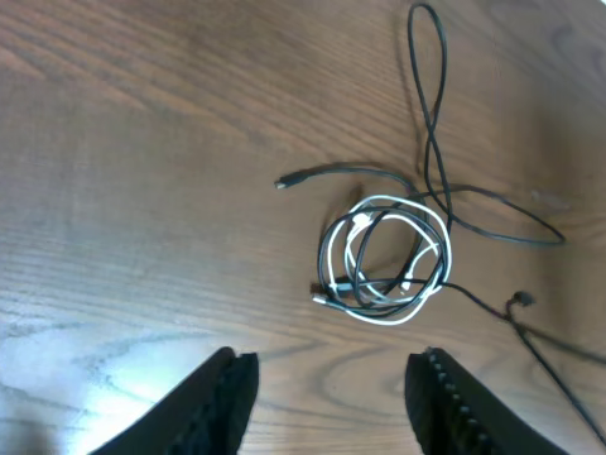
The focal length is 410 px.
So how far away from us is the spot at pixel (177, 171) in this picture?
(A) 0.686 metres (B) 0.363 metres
B
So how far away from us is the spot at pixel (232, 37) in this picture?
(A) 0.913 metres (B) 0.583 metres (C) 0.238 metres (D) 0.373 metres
D
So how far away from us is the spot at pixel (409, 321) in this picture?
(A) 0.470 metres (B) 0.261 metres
A
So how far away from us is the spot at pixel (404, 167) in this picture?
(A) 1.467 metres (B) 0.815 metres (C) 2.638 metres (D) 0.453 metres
D
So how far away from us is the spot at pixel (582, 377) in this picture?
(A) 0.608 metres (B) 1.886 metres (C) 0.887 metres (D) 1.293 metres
A
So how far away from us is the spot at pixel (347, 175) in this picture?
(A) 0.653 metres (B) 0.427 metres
B
